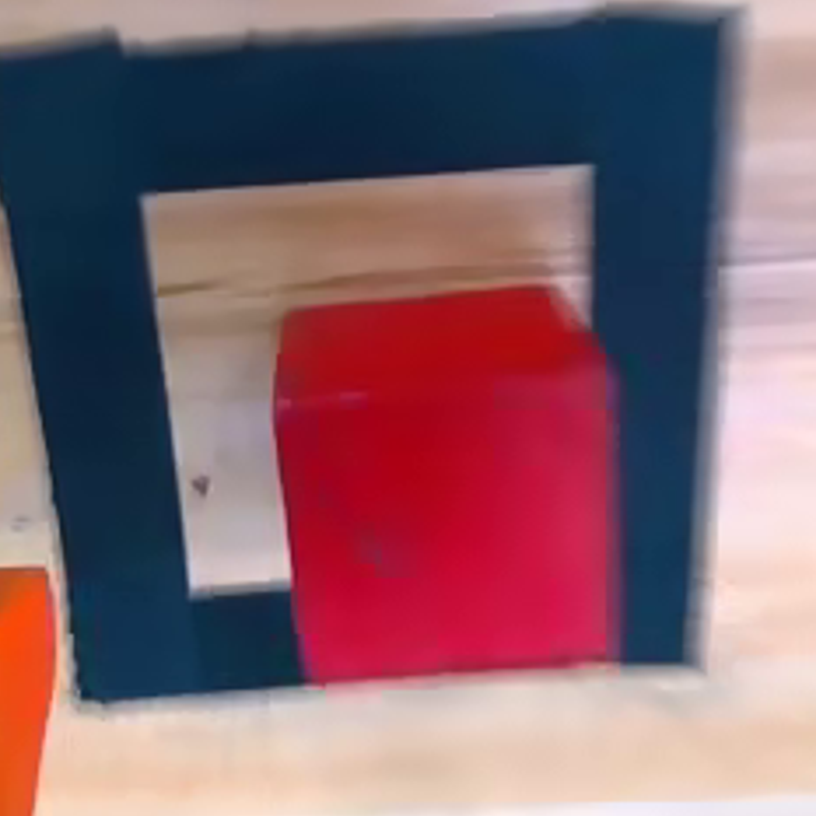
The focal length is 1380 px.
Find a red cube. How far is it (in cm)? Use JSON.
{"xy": [450, 527], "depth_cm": 16.9}
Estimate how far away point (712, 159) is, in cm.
19.1
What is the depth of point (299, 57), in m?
0.184
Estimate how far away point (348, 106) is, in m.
0.187
